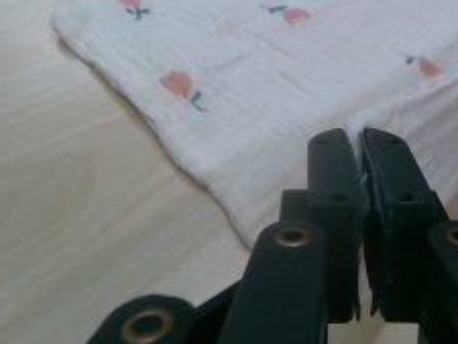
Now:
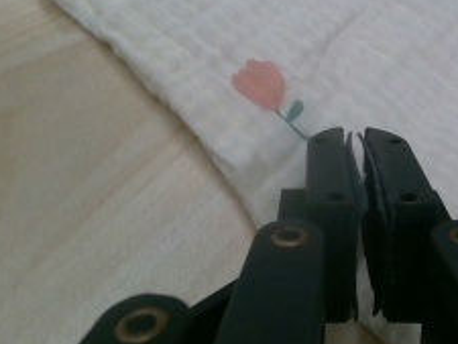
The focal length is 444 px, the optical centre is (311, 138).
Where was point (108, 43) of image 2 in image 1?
[93, 64]
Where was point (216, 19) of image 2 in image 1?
[158, 55]
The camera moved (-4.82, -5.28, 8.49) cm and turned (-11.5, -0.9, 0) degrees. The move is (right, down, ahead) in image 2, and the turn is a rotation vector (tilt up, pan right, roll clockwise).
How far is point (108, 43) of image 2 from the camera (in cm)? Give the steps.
Match in image 1: (93, 64)
Lens distortion: small
Without the rotation = (93, 64) rotated by (11.5, 0.9, 0) degrees = (90, -31)
Parallax in y = -31 − 43 = -74 px
Pixels from centre = -31 − 138 = -169 px
Depth = (focal length × move down − pixels from centre × move ahead) ÷ parallax = (444 × (-5.28) − (-169) × 8.49) ÷ (-74) = (-2344.32 − (-1434.81)) ÷ (-74) = -909.51 ÷ (-74) = 12.3 cm
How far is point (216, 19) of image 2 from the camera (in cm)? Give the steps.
Match in image 1: (158, 55)
Lens distortion: small
Without the rotation = (158, 55) rotated by (11.5, 0.9, 0) degrees = (157, -41)
Parallax in y = -41 − 19 = -60 px
Pixels from centre = -41 − 138 = -179 px
Depth = (focal length × move down − pixels from centre × move ahead) ÷ parallax = (444 × (-5.28) − (-179) × 8.49) ÷ (-60) = (-2344.32 − (-1519.71)) ÷ (-60) = -824.61 ÷ (-60) = 13.7 cm
